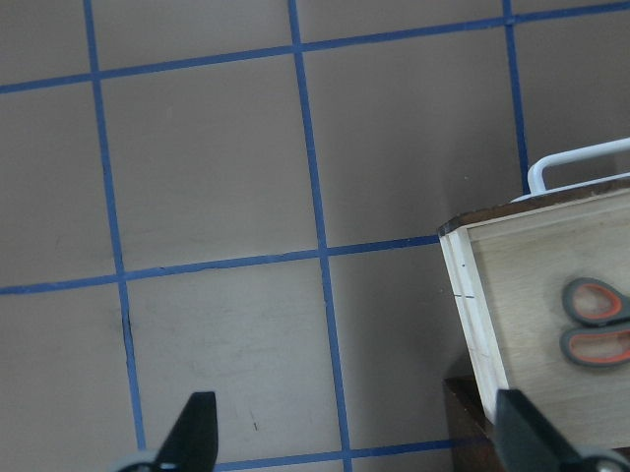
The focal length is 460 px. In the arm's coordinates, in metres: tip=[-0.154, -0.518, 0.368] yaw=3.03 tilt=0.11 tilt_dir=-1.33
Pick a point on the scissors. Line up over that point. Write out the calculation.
Scissors: at (596, 344)
Spot straight below the gripper: (341, 285)
Error right in the image: about 0.225 m
Error up in the image: about -0.041 m
Image right, in the arm's axes = (cos(yaw), sin(yaw)) = (cos(3.03), sin(3.03)) = (-0.994, 0.111)
Image up, in the arm's axes = (-sin(yaw), cos(yaw)) = (-0.111, -0.994)
Move = error right * image right + error up * image up = 0.225 * (-0.994, 0.111) + (-0.041) * (-0.111, -0.994) = (-0.219, 0.066) m
New position = tip + move = (-0.154, -0.518) + (-0.219, 0.066) = (-0.373, -0.452) m
Length of the move = sqrt((-0.219)^2 + 0.066^2) = 0.229 m
Already lined up (within 0.02 m)? 0.229 >= 0.02, so no
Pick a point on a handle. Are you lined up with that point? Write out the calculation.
Handle: at (569, 154)
Spot straight below the gripper: (341, 285)
Error right in the image: about 0.196 m
Error up in the image: about 0.127 m
Image right, in the arm's axes = (cos(yaw), sin(yaw)) = (cos(3.03), sin(3.03)) = (-0.994, 0.111)
Image up, in the arm's axes = (-sin(yaw), cos(yaw)) = (-0.111, -0.994)
Move = error right * image right + error up * image up = 0.196 * (-0.994, 0.111) + 0.127 * (-0.111, -0.994) = (-0.209, -0.104) m
New position = tip + move = (-0.154, -0.518) + (-0.209, -0.104) = (-0.363, -0.622) m
Length of the move = sqrt((-0.209)^2 + (-0.104)^2) = 0.233 m
Lined up (within 0.02 m)? 0.233 >= 0.02, so no
